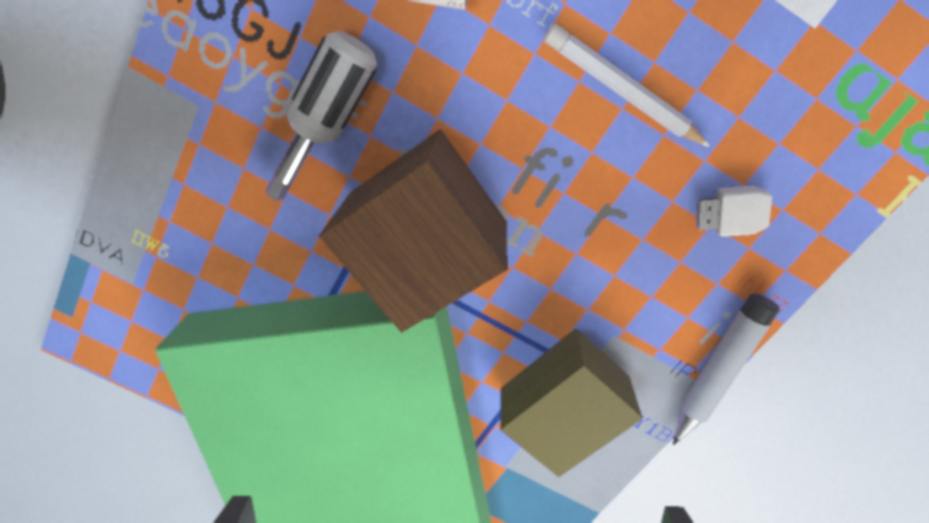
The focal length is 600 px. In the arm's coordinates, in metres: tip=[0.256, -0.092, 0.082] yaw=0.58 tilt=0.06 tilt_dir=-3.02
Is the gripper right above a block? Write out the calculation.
Block: pixel (568, 404)
Spot straight below the gripper: (481, 241)
Error right in the picture ≈ 0.043 m
Error up in the picture ≈ -0.091 m
Picture right, in the arm's axes = (cos(yaw), sin(yaw)) = (cos(0.58), sin(0.58)) = (0.836, 0.548)
Picture up, in the arm's axes = (-sin(yaw), cos(yaw)) = (-0.548, 0.836)
Move = error right × picture right + error up × picture up = 0.043 × (0.836, 0.548) + (-0.091) × (-0.548, 0.836) = (0.086, -0.053) m
Goal = tip + move = (0.256, -0.092) + (0.086, -0.053) = (0.342, -0.145) m
Distance to move = √(0.086² + (-0.053)²) = 0.101 m
Lined up (within 0.02 m)? 0.101 ≥ 0.02, so no
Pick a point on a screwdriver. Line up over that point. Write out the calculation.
Screwdriver: pixel (324, 102)
Spot straight below the gripper: (481, 241)
Error right in the picture ≈ -0.067 m
Error up in the picture ≈ 0.046 m
Picture right, in the arm's axes = (cos(yaw), sin(yaw)) = (cos(0.58), sin(0.58)) = (0.836, 0.548)
Picture up, in the arm's axes = (-sin(yaw), cos(yaw)) = (-0.548, 0.836)
Move = error right × picture right + error up × picture up = -0.067 × (0.836, 0.548) + 0.046 × (-0.548, 0.836) = (-0.081, 0.002) m
Goal = tip + move = (0.256, -0.092) + (-0.081, 0.002) = (0.175, -0.090) m
Distance to move = √((-0.081)² + 0.002²) = 0.081 m
Lined up already (within 0.02 m)? 0.081 ≥ 0.02, so no
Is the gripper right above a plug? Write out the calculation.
Plug: pixel (735, 211)
Spot straight below the gripper: (481, 241)
Error right in the picture ≈ 0.111 m
Error up in the picture ≈ 0.001 m
Picture right, in the arm's axes = (cos(yaw), sin(yaw)) = (cos(0.58), sin(0.58)) = (0.836, 0.548)
Picture up, in the arm's axes = (-sin(yaw), cos(yaw)) = (-0.548, 0.836)
Move = error right × picture right + error up × picture up = 0.111 × (0.836, 0.548) + 0.001 × (-0.548, 0.836) = (0.092, 0.062) m
Goal = tip + move = (0.256, -0.092) + (0.092, 0.062) = (0.348, -0.030) m
Distance to move = √(0.092² + 0.062²) = 0.111 m
Lined up (within 0.02 m)? 0.111 ≥ 0.02, so no
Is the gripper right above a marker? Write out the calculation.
Marker: pixel (726, 362)
Spot straight below the gripper: (481, 241)
Error right in the picture ≈ 0.122 m
Error up in the picture ≈ -0.075 m
Picture right, in the arm's axes = (cos(yaw), sin(yaw)) = (cos(0.58), sin(0.58)) = (0.836, 0.548)
Picture up, in the arm's axes = (-sin(yaw), cos(yaw)) = (-0.548, 0.836)
Move = error right × picture right + error up × picture up = 0.122 × (0.836, 0.548) + (-0.075) × (-0.548, 0.836) = (0.143, 0.004) m
Goal = tip + move = (0.256, -0.092) + (0.143, 0.004) = (0.399, -0.088) m
Distance to move = √(0.143² + 0.004²) = 0.143 m
Lined up (within 0.02 m)? 0.143 ≥ 0.02, so no
